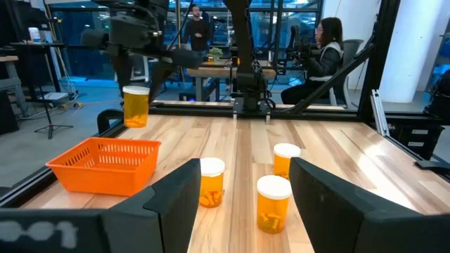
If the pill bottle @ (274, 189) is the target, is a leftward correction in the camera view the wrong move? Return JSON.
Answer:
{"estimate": "yes"}
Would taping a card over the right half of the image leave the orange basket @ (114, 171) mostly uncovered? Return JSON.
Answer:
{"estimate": "yes"}
